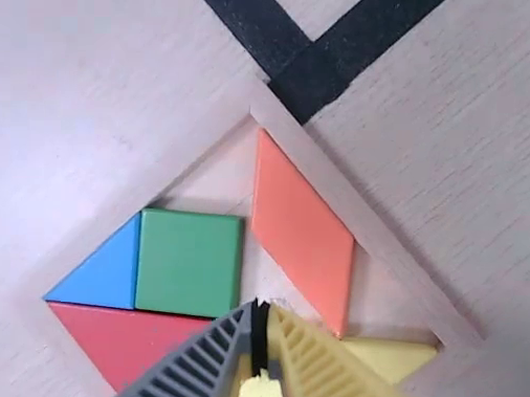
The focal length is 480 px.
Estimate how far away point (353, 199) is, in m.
0.16
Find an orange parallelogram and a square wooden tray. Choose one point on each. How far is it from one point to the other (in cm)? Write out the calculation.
Orange parallelogram: at (301, 246), depth: about 16.2 cm
Square wooden tray: at (421, 288), depth: about 16.3 cm
Offset in the image plane: about 4.3 cm
Depth offset = 16.3 - 16.2 = 0.1 cm
Total distance = sqrt(offset in the image plane^2 + depth offset^2) = sqrt(4.3^2 + 0.1^2) = 4.3 cm
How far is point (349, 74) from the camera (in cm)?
16.3
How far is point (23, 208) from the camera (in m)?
0.18
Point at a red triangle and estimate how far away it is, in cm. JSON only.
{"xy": [127, 340], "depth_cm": 17.1}
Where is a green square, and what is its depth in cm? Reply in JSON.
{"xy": [191, 262], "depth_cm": 16.6}
